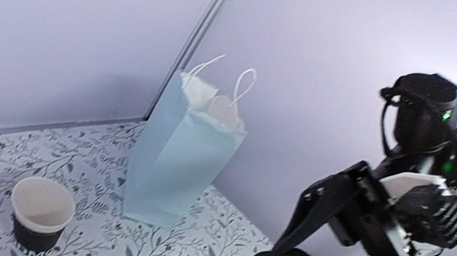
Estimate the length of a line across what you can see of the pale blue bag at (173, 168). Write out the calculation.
Physical span ≈ 32.9 cm
Edges: (144, 222), (218, 90)
Span in the image = √((218 − 144)² + (222 − 90)²) = 151 px
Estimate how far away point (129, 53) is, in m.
0.72
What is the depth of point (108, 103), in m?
0.79
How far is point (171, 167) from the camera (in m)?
0.49
